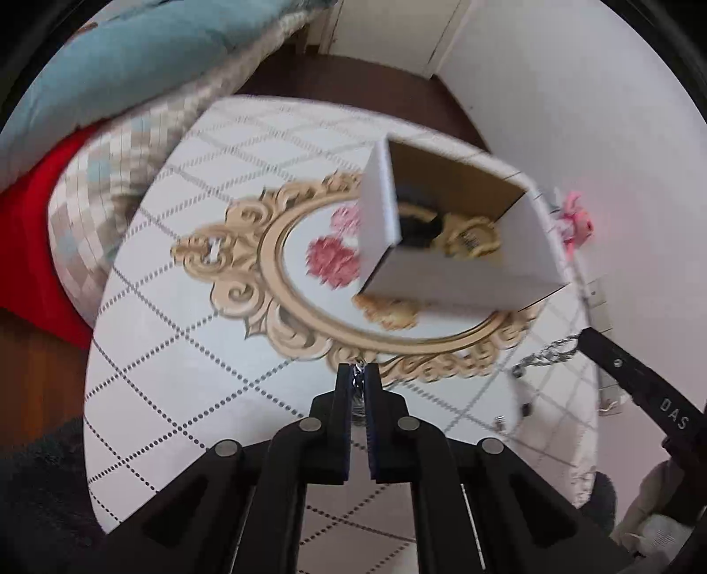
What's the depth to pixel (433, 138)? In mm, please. About 343 mm.
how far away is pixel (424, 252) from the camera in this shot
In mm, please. About 154 mm.
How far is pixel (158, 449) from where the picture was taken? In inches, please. About 5.0 in.
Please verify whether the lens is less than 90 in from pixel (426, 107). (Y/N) Y.
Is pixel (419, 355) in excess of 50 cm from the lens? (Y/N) N.
